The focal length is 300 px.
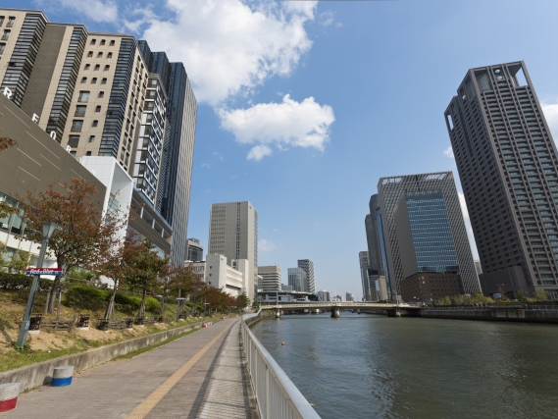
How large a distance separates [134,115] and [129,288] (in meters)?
47.4

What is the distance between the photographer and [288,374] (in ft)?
58.2

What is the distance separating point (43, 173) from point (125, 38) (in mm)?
46130

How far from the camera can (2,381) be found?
6669 millimetres

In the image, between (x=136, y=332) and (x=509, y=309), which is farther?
(x=509, y=309)

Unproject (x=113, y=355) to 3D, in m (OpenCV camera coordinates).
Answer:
(-6.97, 6.13, 12.42)

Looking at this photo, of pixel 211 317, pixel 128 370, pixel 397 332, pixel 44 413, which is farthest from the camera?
pixel 211 317

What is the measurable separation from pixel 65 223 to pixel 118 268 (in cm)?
440

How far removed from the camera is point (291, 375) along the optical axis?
17.6 meters

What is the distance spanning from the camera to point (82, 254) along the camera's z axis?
1489 cm

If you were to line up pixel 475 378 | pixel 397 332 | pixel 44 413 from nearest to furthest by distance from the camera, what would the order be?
1. pixel 44 413
2. pixel 475 378
3. pixel 397 332

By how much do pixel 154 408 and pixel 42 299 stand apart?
14.9 metres

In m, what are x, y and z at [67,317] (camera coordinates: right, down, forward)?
(-10.75, 5.46, 14.89)

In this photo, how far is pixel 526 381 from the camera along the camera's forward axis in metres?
15.9

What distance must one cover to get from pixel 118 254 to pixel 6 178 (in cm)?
1470

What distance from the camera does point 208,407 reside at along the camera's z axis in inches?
243

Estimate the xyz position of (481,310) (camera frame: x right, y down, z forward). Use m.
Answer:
(44.46, 22.37, 69.38)

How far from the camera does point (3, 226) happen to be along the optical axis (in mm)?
24735

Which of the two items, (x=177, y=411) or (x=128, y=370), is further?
(x=128, y=370)

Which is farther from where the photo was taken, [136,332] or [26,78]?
[26,78]

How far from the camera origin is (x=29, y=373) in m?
7.53

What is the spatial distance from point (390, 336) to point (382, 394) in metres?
29.0

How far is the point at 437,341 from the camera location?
106 ft
